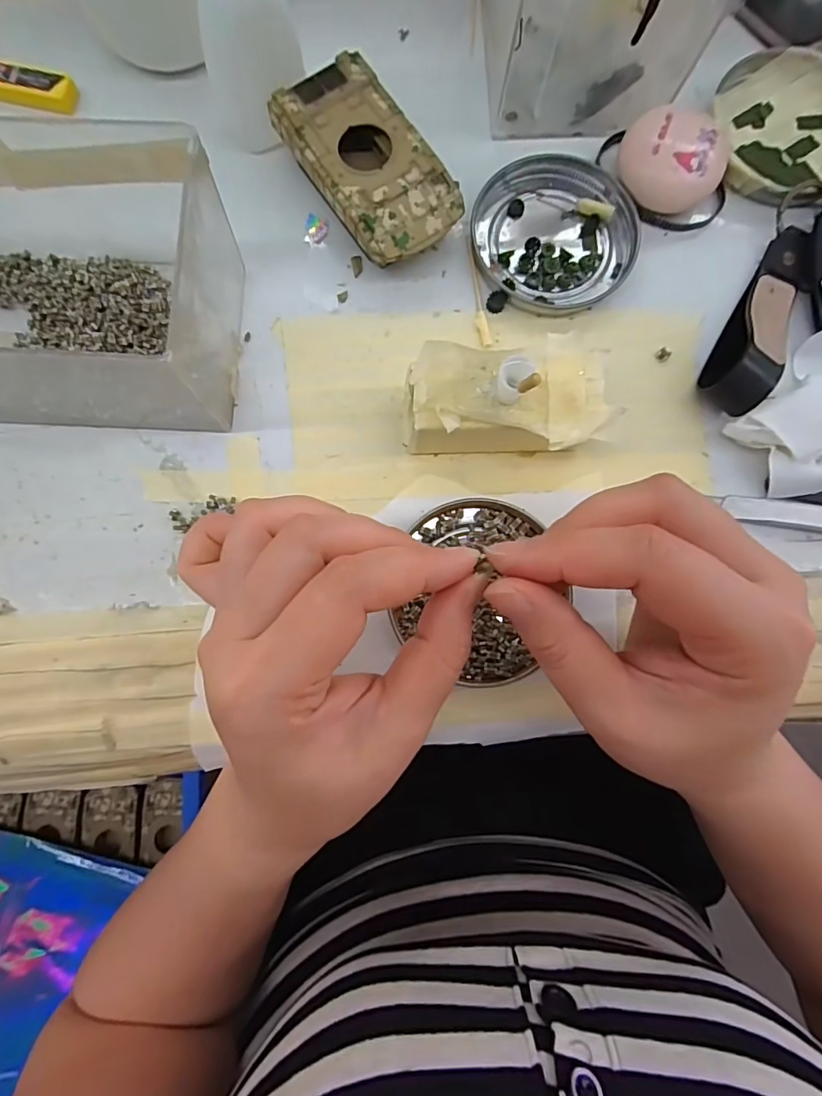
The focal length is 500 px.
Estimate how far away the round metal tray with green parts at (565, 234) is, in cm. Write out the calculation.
Opposite edges: (469, 234), (640, 234)
Physical size ≈ 8.4 cm
Size in the image = 640 - 469 = 171 px
Distance from the camera = focal length × physical size / size in the image = 500 × 8.4 / 171 = 24.6 cm
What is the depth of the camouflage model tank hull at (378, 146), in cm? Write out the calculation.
Opposite edges: (306, 77), (431, 247)
Physical size ≈ 10.0 cm
Size in the image = √((431 - 306)² + (247 - 77)²) = 211 px
Distance from the camera = focal length × physical size / size in the image = 500 × 10.0 / 211 = 23.7 cm
